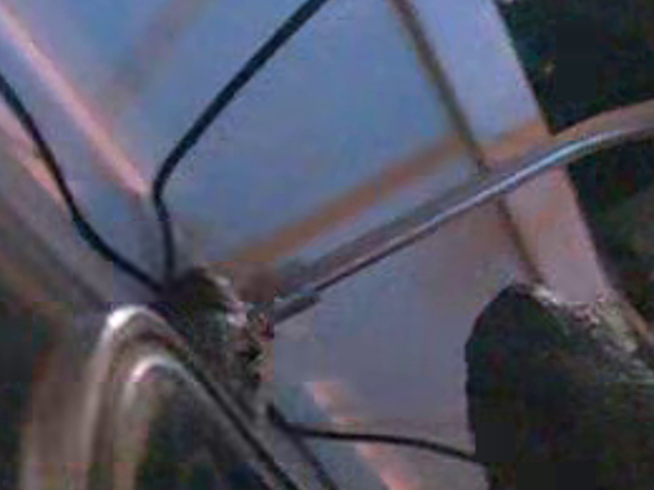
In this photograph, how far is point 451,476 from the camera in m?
0.782

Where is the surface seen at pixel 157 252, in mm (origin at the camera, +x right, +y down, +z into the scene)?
(-91, 5, 543)

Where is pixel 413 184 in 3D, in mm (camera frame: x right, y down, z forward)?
(46, -32, 561)

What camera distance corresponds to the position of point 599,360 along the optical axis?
0.080 m

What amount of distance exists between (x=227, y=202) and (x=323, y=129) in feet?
0.219

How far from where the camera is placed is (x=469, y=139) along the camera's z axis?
54.3cm

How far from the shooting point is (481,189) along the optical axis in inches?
19.86

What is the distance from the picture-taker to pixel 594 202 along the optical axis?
56.8 cm

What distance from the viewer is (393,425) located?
0.718 m

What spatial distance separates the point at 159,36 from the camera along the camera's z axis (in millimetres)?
473

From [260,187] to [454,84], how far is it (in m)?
0.114

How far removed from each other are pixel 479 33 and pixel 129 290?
0.218 meters

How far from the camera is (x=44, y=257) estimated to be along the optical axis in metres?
0.455

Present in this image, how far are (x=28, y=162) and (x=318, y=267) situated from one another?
150 millimetres

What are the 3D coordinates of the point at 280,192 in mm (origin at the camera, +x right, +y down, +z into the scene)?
(-26, -27, 550)

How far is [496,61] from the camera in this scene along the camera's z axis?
1.665 ft

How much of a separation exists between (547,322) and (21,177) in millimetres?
415
